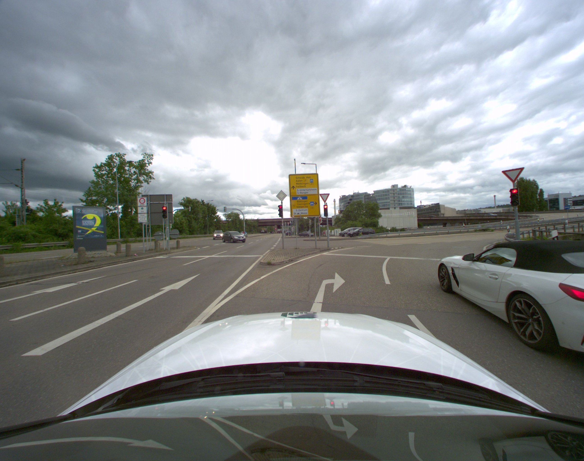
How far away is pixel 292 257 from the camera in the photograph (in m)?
11.1

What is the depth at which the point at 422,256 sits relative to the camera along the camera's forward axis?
11.0 metres

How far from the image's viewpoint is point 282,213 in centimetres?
1628

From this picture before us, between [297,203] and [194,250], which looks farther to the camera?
[194,250]

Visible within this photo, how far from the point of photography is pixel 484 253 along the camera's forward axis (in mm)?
3980

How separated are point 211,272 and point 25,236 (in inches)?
916

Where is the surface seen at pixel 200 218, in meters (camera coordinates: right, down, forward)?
(-26.02, -2.82, 59.27)

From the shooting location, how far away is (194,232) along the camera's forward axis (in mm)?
56210

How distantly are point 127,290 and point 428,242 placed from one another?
71.7ft

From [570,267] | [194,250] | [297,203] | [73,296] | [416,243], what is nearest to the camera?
[570,267]

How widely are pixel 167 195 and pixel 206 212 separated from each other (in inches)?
2093

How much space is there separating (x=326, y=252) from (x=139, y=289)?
33.0 ft

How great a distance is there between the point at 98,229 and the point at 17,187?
22.6m

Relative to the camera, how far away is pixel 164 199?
1730 centimetres

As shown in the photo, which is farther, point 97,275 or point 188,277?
point 97,275

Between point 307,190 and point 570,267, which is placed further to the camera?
point 307,190

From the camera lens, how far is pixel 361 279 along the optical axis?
22.2 feet

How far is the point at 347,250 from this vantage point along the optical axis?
14.7m

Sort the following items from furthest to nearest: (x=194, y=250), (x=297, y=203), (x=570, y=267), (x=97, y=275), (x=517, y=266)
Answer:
(x=194, y=250), (x=297, y=203), (x=97, y=275), (x=517, y=266), (x=570, y=267)

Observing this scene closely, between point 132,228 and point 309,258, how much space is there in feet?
112

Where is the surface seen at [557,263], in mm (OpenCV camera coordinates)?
(3281, 424, 2739)

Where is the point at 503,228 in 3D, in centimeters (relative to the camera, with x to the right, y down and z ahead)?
(3279, -14, 3446)

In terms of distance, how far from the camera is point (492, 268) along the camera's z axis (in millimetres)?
3545
